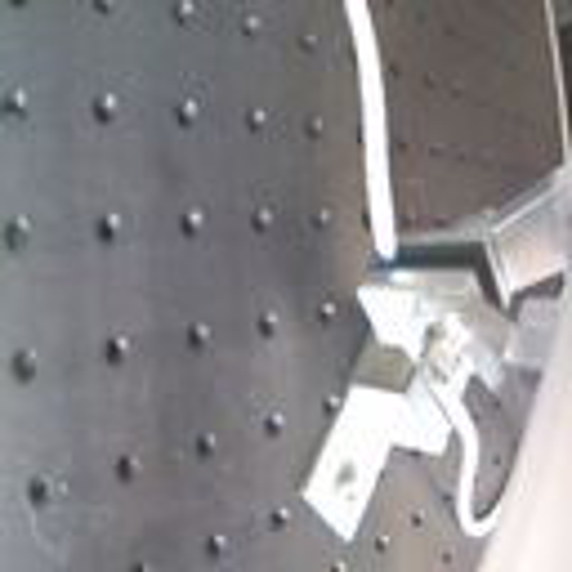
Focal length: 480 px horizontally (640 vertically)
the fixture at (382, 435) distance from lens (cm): 17.7
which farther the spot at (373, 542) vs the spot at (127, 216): spot at (373, 542)
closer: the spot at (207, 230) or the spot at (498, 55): spot at (207, 230)
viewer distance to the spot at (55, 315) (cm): 11.2
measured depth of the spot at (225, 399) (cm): 14.1
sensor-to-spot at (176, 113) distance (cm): 13.3
